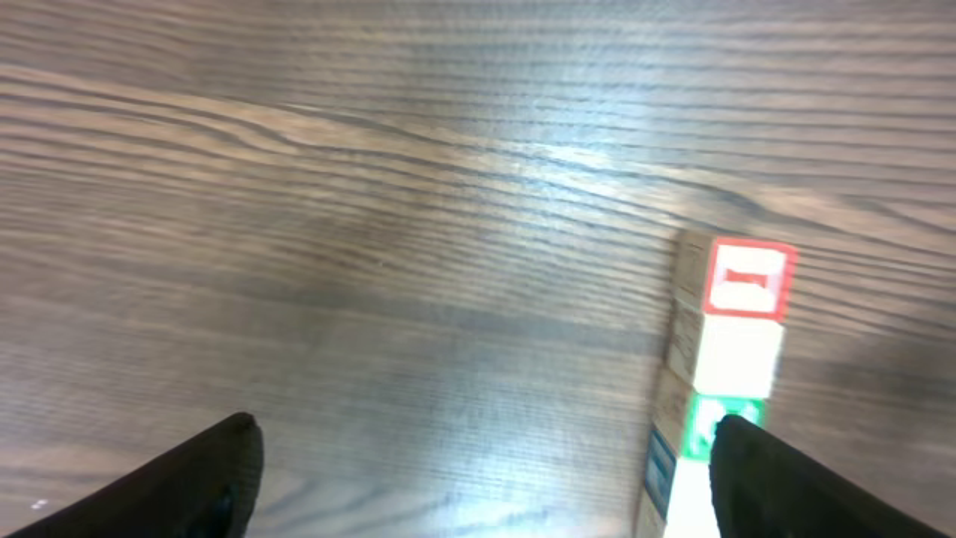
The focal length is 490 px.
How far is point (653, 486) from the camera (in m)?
0.216
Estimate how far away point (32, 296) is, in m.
0.205
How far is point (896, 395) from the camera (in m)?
0.222
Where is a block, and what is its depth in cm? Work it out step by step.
Position in the image: (732, 269)
Edges: (728, 314), (738, 238)
Apparent span = √((738 − 728)² + (314 − 238)²) = 77 px
Physical span ≈ 2.8 cm
Depth = focal length × physical span ÷ apparent span = 490 × 2.8 ÷ 77 = 17.8 cm
